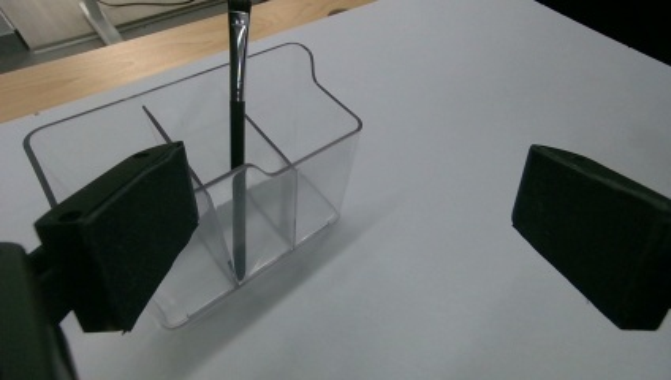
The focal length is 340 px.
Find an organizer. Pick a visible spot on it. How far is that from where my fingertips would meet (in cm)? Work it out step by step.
Where the fingertips would meet: pixel (350, 175), depth ≈ 10.8 cm
Organizer: pixel (301, 127), depth ≈ 21.8 cm
Forward = object depth − fingertip depth = 21.8 − 10.8 = 11.0 cm
Right of the fingertips ≈ -2.6 cm
Down from the fingertips ≈ -3.5 cm
Straight-line distance = √(forward² + right² + down²) = √(11.0² + (-2.6)² + (-3.5)²) = 11.8 cm
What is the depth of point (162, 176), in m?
0.076
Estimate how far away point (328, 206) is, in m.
0.213
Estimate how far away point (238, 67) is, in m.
0.162
